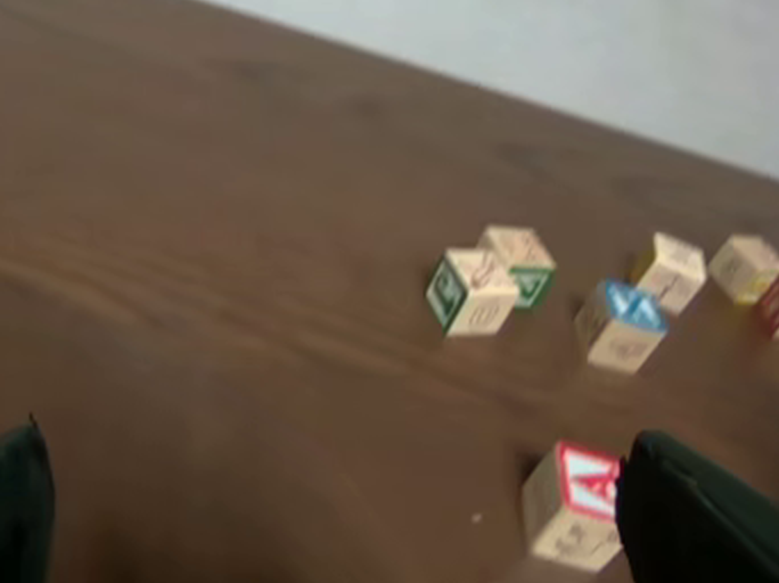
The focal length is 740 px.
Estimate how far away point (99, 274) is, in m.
0.319
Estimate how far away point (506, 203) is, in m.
0.474
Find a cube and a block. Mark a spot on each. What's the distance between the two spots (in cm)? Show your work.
Cube: at (511, 242), depth ≈ 38.2 cm
Block: at (568, 497), depth ≈ 26.1 cm
Difference across the image ≈ 8.5 cm
Depth difference = 38.2 − 26.1 = 12.1 cm
Straight-line distance = √(difference across the image² + depth difference²) = √(8.5² + 12.1²) = 14.8 cm
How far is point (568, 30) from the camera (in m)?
0.585
